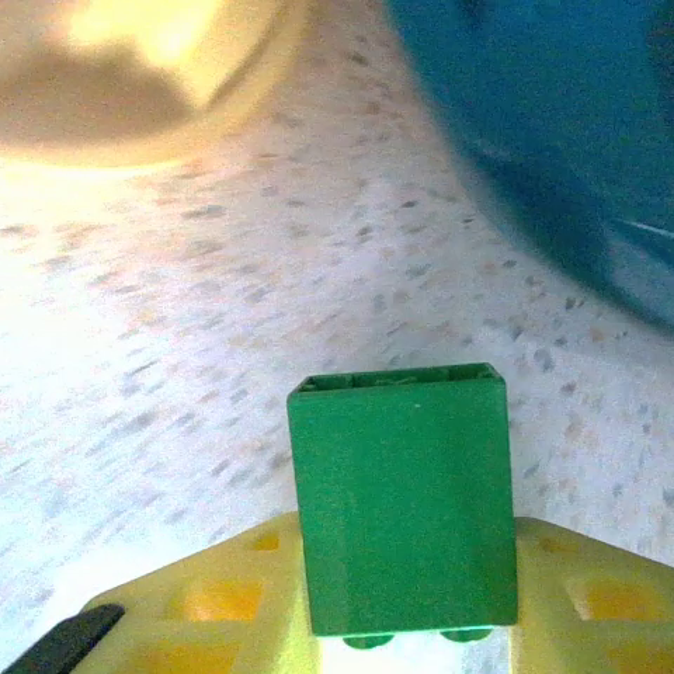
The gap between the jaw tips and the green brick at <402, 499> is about 1.7 centimetres.
